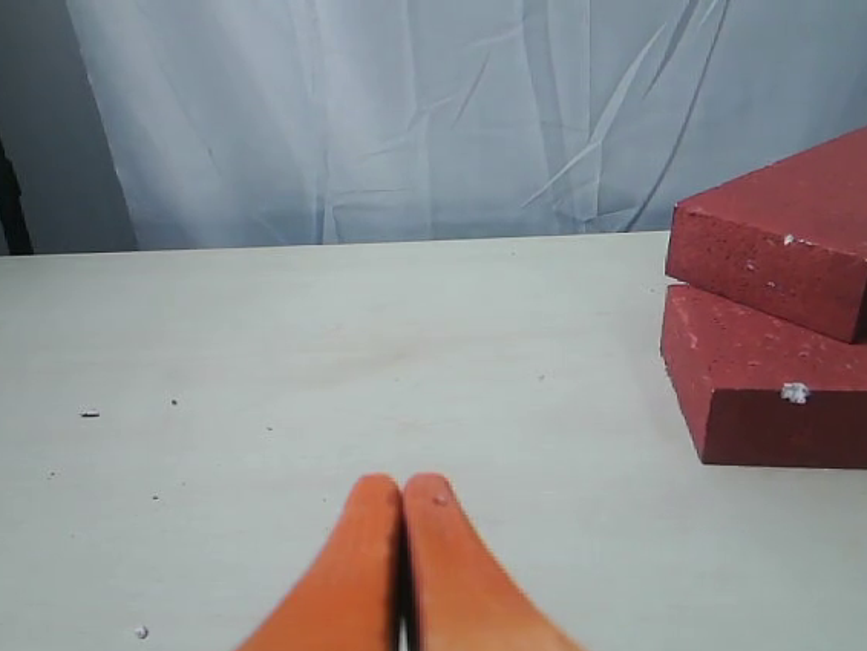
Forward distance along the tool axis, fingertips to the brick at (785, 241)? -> About 31.7 centimeters.
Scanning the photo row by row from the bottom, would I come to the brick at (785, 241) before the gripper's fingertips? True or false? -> False.
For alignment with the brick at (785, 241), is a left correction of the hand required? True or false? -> false
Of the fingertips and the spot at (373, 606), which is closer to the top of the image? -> The fingertips.
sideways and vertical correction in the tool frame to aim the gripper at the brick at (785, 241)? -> 21.8 centimeters right / 2.9 centimeters down.
